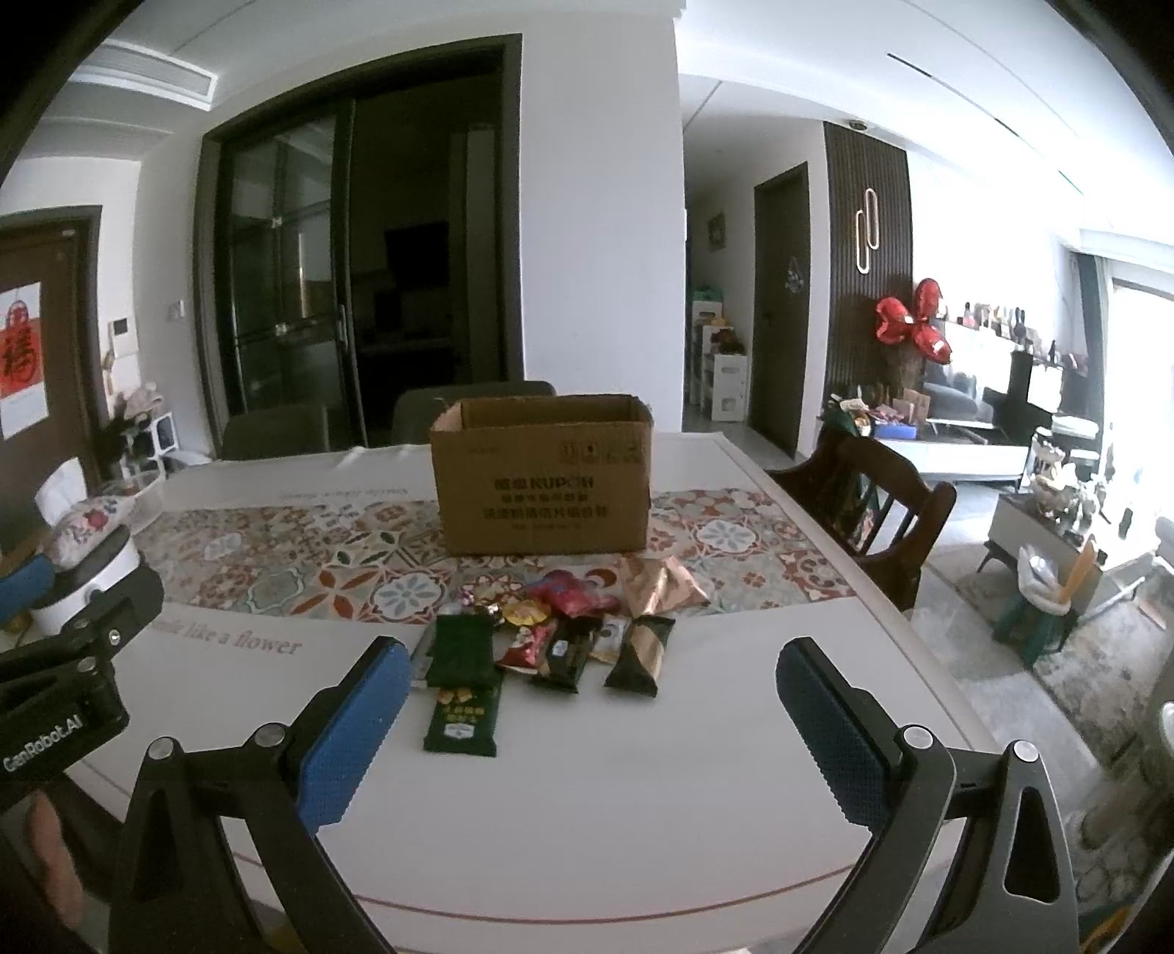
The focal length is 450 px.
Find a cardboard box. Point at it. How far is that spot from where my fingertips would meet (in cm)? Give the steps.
Where the fingertips would meet: at (597, 630), depth ≈ 12.9 cm
Cardboard box: at (532, 475), depth ≈ 46.0 cm
Forward = object depth - fingertip depth = 46.0 - 12.9 = 33.1 cm
Right of the fingertips ≈ -6.4 cm
Down from the fingertips ≈ -6.8 cm
Straight-line distance = sqrt(forward^2 + right^2 + down^2) = sqrt(33.1^2 + (-6.4)^2 + (-6.8)^2) = 34.4 cm
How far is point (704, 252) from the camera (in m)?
4.137
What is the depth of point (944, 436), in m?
2.291
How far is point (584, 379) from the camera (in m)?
1.623
